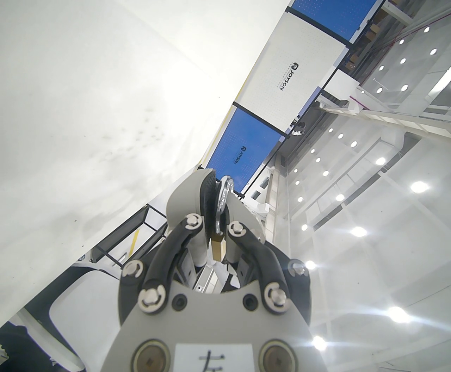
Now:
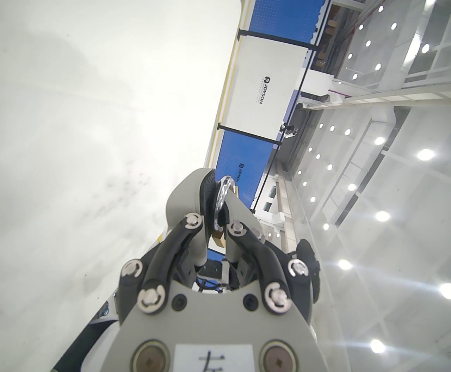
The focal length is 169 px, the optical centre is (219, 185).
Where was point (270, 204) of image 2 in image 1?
[258, 193]
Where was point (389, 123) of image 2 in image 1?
[395, 146]
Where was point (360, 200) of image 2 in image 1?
[343, 212]
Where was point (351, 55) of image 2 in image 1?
[382, 68]
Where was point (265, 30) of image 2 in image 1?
[308, 12]
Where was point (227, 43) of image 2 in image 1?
[279, 10]
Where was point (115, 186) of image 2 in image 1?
[129, 132]
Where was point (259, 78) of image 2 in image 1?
[287, 62]
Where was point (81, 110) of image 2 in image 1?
[119, 25]
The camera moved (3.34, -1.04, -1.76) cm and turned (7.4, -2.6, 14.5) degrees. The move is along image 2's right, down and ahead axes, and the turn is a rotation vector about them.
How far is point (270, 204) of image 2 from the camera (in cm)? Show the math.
Same point in image 1: (258, 193)
Lens distortion: small
With the camera's turn undone = (258, 193) rotated by (-7.4, 2.6, -14.5) degrees = (270, 204)
Shift in x = 270 - 270 = 0 px, too small to triangulate
Depth by eye ≈ 684.8 cm
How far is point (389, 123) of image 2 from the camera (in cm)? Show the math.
Same point in image 1: (395, 146)
Lens distortion: too large to triangulate
Depth by eye ≈ 413.8 cm
